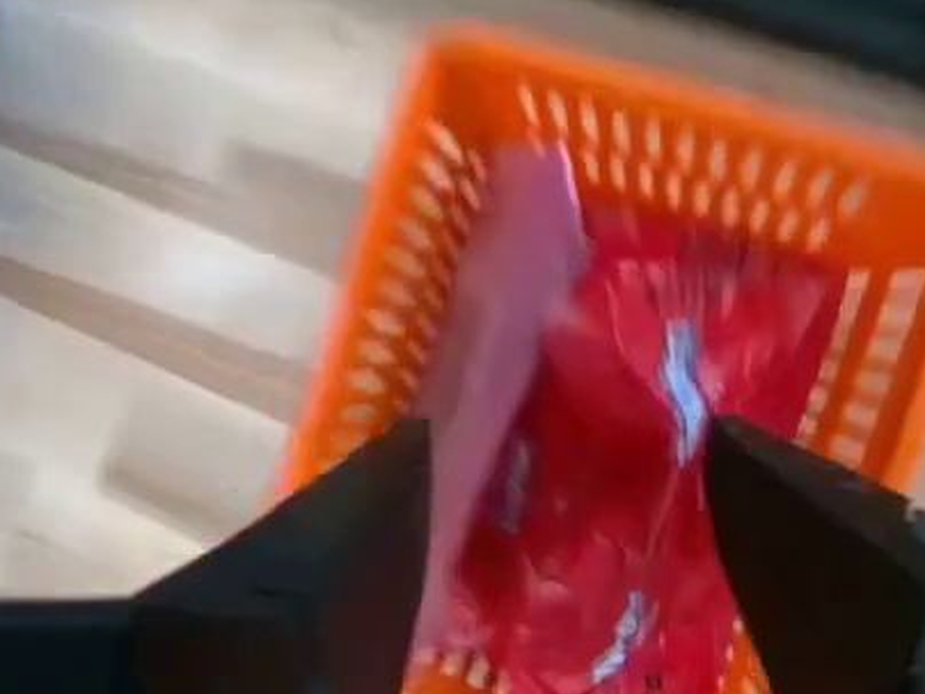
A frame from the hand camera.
Is the robot's tool lined up with the basket at (452, 296), allowing 50 mm of error?
[1] Yes
[2] No
Answer:
[1] Yes
Estimate how much forward motion is left before the fingertips draw even with the basket at (452, 296).
[1] 61 mm
[2] 31 mm
[3] 117 mm
[4] 227 mm
Answer:
[1] 61 mm
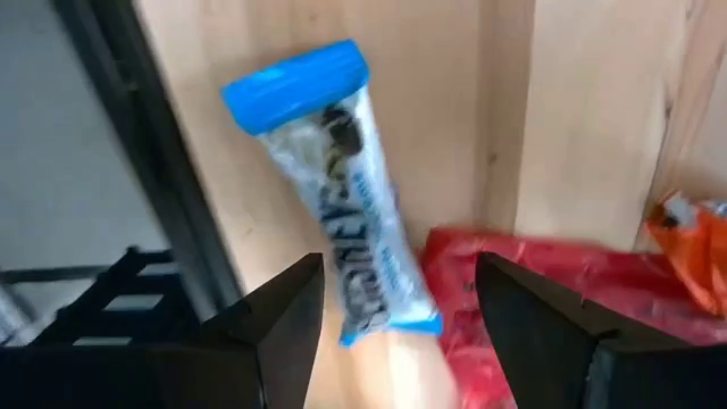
Is the robot's tool lined up with the red wrapper at (579, 268), allowing 20 mm of error?
[1] Yes
[2] No
Answer:
[2] No
